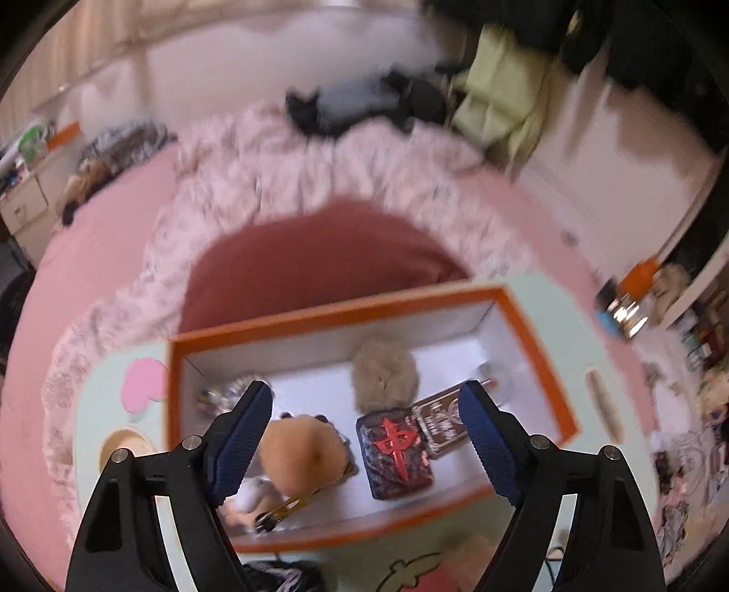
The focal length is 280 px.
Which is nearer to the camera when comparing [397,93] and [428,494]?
[428,494]

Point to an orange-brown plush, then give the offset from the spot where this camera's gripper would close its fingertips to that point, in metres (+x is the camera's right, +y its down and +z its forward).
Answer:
(303, 456), offset (-0.033, 0.045, 0.003)

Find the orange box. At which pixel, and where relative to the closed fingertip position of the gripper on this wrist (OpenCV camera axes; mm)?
(538, 360), offset (112, -1, 24)

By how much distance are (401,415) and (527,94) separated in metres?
0.902

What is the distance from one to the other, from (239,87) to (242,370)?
1.079 metres

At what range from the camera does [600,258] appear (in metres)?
0.573

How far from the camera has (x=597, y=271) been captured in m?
0.585

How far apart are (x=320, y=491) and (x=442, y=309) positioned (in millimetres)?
145

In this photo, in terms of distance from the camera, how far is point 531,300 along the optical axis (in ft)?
0.822

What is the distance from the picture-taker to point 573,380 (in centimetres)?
20.1

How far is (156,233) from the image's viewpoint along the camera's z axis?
0.456 meters

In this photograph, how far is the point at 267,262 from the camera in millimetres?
231

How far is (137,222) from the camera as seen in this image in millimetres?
490

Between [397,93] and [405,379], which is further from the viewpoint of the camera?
[397,93]

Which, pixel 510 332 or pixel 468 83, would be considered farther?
pixel 468 83

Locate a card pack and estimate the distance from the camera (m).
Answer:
(440,421), 0.165 m

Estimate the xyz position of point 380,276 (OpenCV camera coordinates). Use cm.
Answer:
(1.3, -2.7, 23.3)

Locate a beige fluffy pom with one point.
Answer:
(385, 378)

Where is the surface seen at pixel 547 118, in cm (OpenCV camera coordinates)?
(57.4, -59.8, 58.6)

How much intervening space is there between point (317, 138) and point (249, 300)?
68.6 cm

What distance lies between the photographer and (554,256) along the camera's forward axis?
0.529m

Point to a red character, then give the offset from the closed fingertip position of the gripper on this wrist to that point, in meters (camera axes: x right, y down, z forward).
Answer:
[394,453], offset (0.018, 0.049, 0.017)
